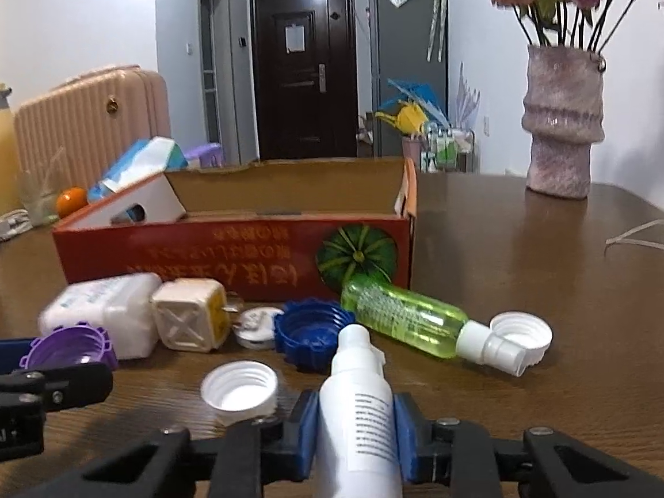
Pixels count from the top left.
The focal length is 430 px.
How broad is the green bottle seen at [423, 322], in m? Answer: Just about 0.032 meters.
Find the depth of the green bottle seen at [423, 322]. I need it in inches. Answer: 10.2 inches or so.
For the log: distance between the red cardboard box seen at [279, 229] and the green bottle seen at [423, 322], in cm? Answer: approx 12.2 centimeters
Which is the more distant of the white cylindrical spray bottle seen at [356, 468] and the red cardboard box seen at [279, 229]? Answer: The red cardboard box, it's more distant.
